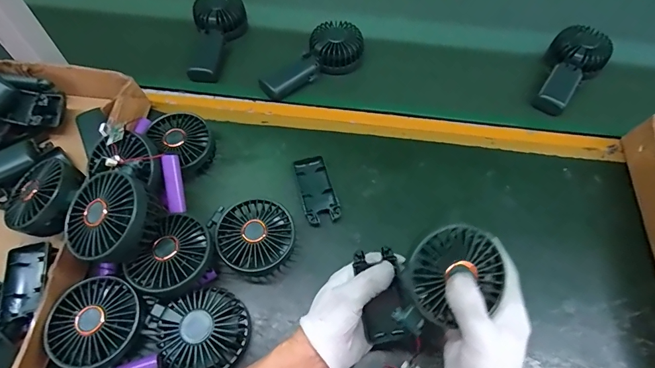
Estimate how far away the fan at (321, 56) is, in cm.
58.4
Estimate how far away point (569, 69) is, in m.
0.564
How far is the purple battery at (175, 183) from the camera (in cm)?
42.0
